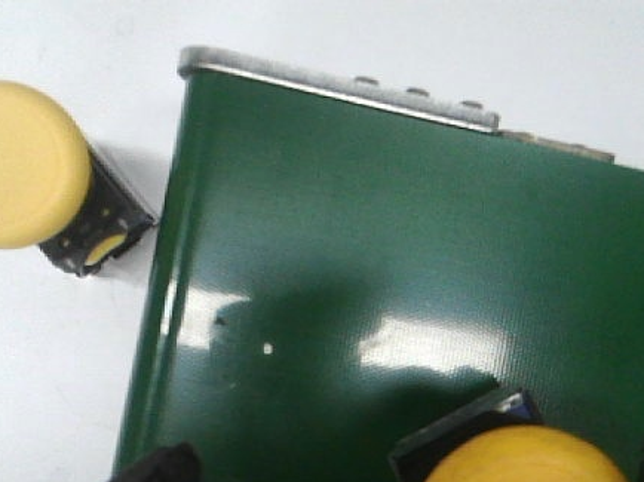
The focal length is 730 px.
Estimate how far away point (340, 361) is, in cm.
18.4
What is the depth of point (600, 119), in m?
0.261
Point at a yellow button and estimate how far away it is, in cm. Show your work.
Pixel: (18, 169)
Edge pixels: (17, 85), (17, 246)
Span in pixels = 246 - 85 = 161 px
True span ≈ 3.8 cm
Depth = focal length · true span / span in pixels = 730 · 3.8 / 161 = 17.2 cm
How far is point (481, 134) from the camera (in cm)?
18.7
